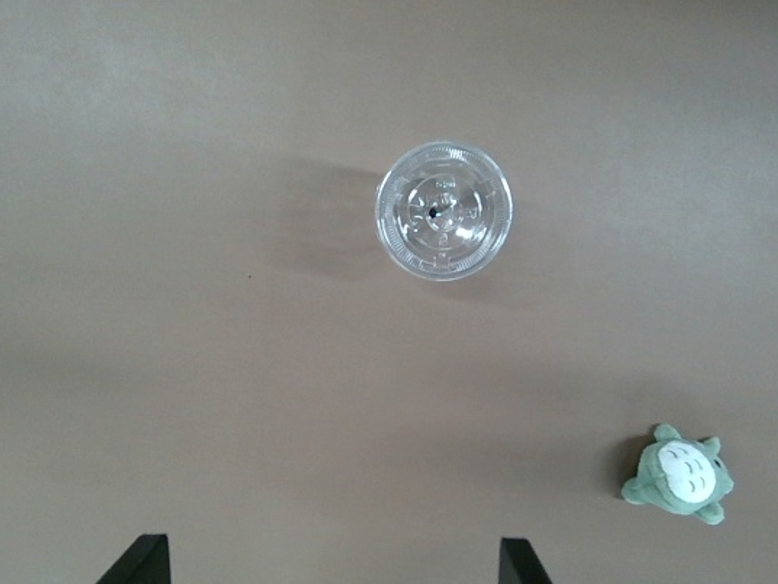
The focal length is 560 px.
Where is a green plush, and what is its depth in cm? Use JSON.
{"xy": [684, 478], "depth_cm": 55.3}
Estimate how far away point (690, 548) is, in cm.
65.2
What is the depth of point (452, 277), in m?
0.415
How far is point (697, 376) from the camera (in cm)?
59.8
